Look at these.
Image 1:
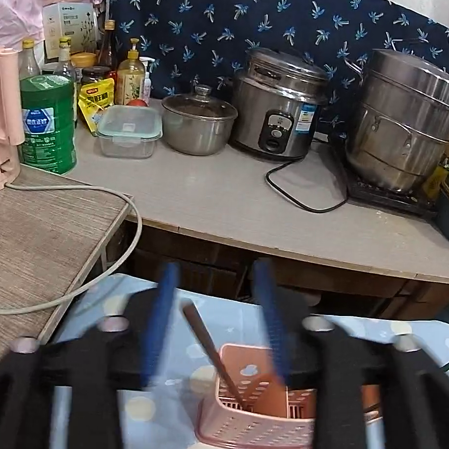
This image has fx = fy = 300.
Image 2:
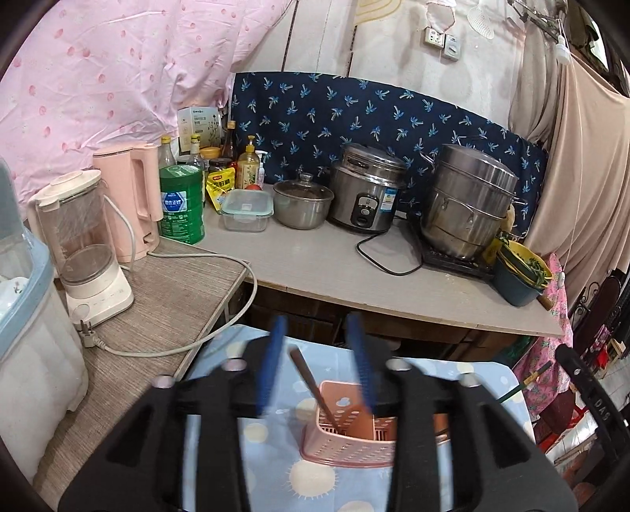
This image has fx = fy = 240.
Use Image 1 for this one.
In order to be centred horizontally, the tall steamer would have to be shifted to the left.
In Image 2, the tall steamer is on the right.
